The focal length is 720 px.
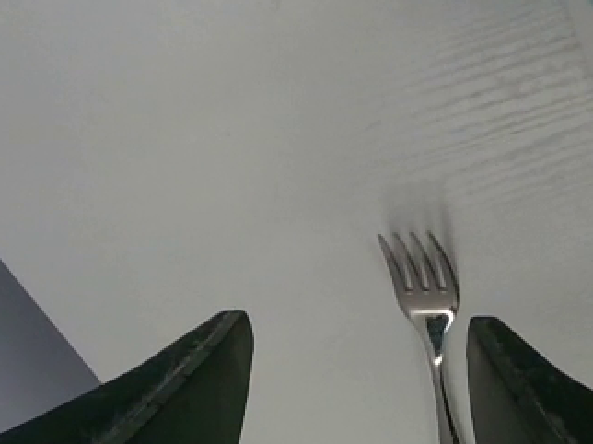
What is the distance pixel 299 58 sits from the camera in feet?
0.840

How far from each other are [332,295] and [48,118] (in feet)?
0.441

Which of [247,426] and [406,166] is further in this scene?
[247,426]

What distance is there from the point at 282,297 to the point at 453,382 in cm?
8.5

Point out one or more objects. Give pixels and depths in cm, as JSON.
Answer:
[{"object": "fork", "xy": [439, 380], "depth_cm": 31.1}]

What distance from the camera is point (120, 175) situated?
30.5 centimetres

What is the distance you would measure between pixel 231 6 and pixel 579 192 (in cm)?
13.9

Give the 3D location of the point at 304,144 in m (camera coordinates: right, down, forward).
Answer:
(0.004, -0.029, 0.273)

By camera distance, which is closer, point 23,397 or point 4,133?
point 4,133

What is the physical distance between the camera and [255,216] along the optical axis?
29.7 centimetres

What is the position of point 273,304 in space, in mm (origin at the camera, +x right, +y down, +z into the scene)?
(-9, 36, 319)

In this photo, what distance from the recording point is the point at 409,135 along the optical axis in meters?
0.259

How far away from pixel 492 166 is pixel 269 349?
13.9cm

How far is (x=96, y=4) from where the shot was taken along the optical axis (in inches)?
10.54

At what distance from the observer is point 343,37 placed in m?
0.247

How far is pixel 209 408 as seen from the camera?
0.122 metres

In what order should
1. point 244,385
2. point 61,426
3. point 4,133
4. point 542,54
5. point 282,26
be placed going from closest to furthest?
point 61,426
point 244,385
point 542,54
point 282,26
point 4,133

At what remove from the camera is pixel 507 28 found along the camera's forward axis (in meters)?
0.229
